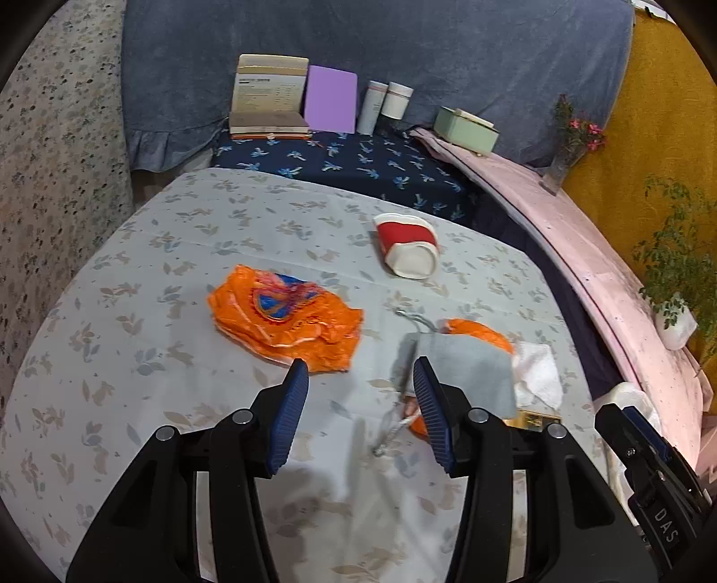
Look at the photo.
Which lies at a shorter distance from the camera: the surface at (178,139) or the surface at (375,281)?
surface at (375,281)
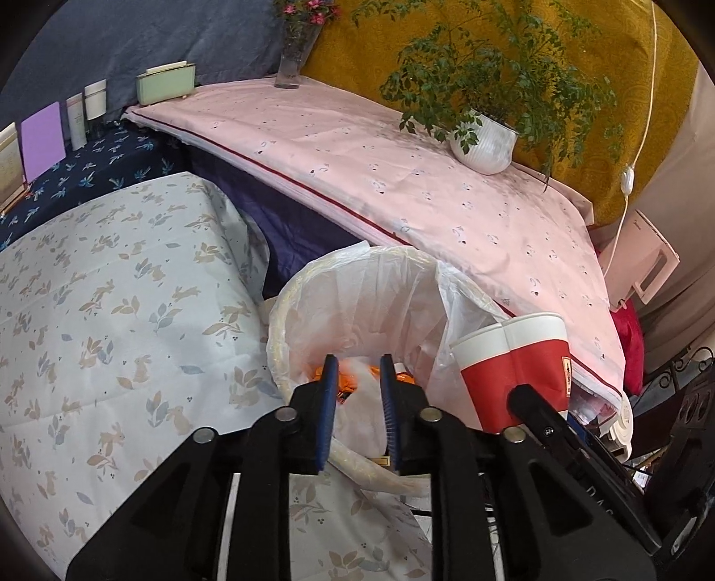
Which lies at a shorter distance from the camera: the surface at (464,71) or the surface at (214,294)?
surface at (214,294)
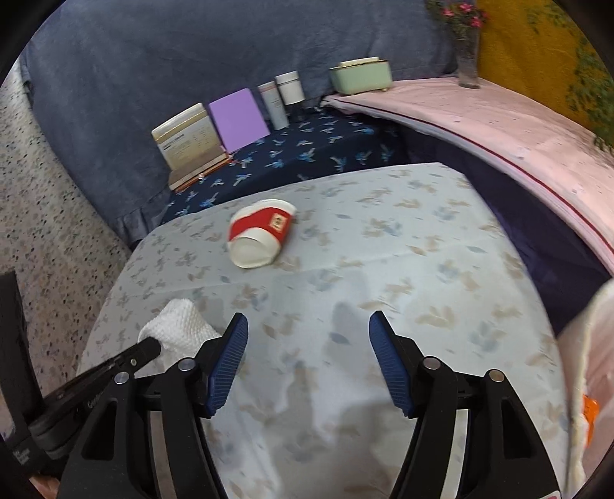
Which lies at a shorter distance from the camera: the surface at (303,399) or the surface at (316,291)?
surface at (303,399)
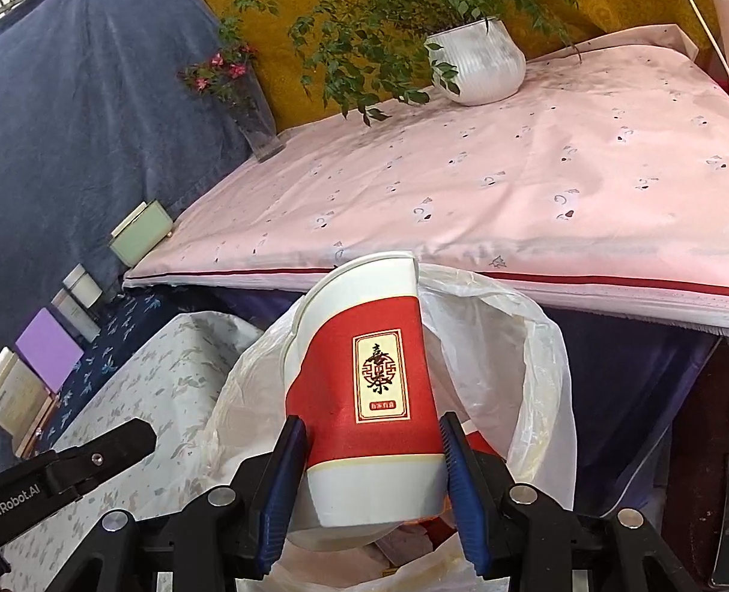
Which lies at a shorter distance from the camera: the surface at (550,269) or the surface at (347,95)?
surface at (550,269)
